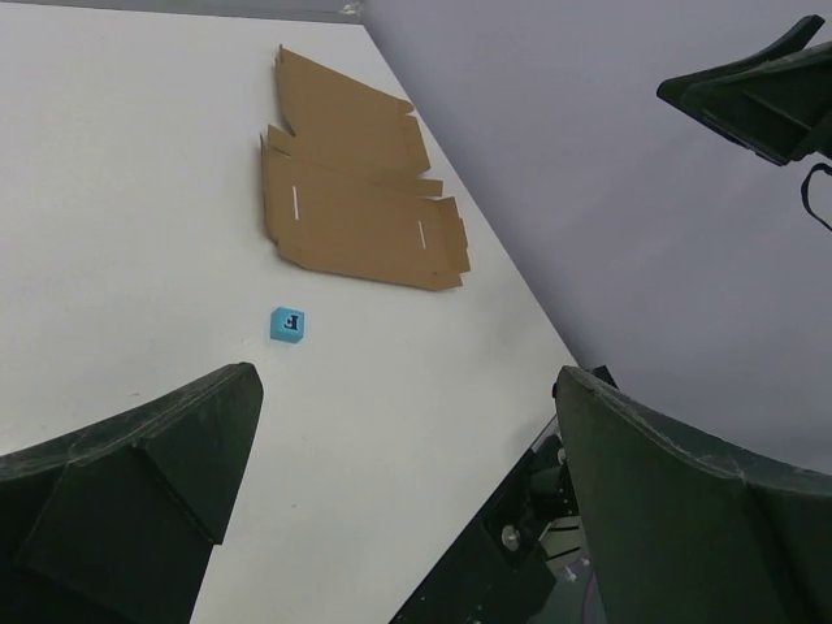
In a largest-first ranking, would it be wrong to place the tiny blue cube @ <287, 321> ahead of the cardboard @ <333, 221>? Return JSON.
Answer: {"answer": "yes"}
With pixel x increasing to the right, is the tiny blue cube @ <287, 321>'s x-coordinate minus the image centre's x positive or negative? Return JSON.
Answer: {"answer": "negative"}
